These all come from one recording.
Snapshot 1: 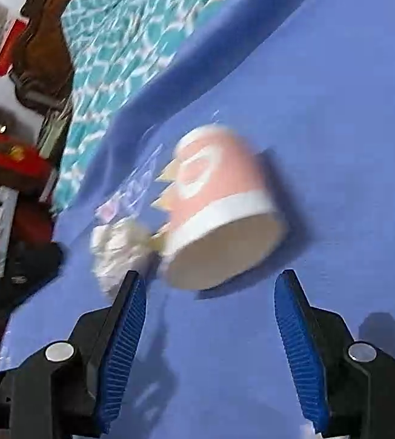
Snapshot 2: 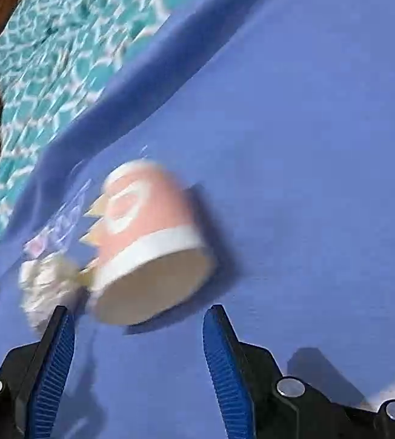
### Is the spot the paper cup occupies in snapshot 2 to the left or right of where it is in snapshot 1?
left

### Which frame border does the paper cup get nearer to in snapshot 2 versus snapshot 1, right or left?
left

